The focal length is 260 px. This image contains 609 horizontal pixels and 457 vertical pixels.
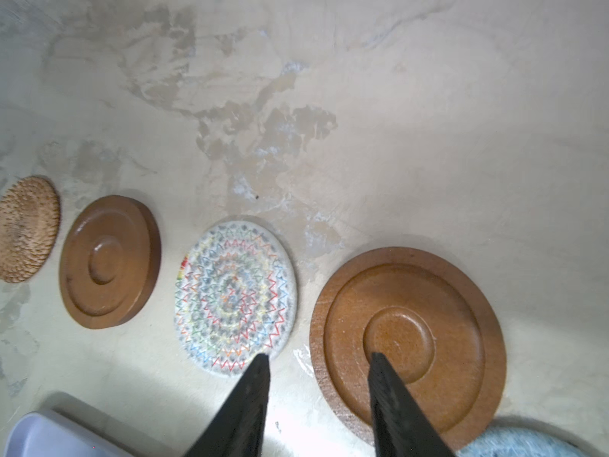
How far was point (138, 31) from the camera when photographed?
28.9cm

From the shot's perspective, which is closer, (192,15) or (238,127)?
(238,127)

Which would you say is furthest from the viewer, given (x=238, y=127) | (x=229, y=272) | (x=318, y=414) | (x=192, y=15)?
(x=192, y=15)

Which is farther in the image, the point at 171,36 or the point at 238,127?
the point at 171,36

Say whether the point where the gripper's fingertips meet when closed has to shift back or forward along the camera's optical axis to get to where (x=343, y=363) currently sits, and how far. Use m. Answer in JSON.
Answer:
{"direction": "forward", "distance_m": 0.066}

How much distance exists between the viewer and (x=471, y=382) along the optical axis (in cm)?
13.7

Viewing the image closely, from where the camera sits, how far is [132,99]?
27.6 centimetres

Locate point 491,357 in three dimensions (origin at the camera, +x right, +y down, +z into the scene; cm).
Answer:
(10.2, 6.5, 13.4)

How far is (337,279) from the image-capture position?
0.167m

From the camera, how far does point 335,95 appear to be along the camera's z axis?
0.198 m

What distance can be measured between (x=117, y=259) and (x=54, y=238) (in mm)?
100

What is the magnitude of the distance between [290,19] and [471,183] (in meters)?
0.196

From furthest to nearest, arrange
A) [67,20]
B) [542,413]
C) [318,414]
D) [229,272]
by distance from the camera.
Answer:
[67,20]
[229,272]
[318,414]
[542,413]

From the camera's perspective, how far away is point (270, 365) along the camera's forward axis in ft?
0.611

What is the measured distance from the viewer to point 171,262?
229 millimetres

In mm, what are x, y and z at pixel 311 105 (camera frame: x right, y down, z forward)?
(6, -92, 204)

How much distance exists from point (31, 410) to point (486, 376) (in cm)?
38.7

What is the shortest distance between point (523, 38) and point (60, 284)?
0.419 metres

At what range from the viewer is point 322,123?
0.651ft

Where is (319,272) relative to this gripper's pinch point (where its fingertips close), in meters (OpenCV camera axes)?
(0.005, -0.021, 0.088)

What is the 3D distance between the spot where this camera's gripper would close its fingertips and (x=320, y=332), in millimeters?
72

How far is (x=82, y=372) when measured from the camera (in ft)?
0.805

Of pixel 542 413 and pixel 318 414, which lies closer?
pixel 542 413

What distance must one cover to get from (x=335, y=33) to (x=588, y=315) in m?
0.243

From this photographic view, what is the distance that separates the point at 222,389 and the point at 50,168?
0.995ft

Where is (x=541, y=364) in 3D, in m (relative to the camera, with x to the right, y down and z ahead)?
(0.131, 0.070, 0.134)

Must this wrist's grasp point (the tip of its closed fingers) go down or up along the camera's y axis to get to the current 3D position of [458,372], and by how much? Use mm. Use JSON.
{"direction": "down", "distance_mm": 25}
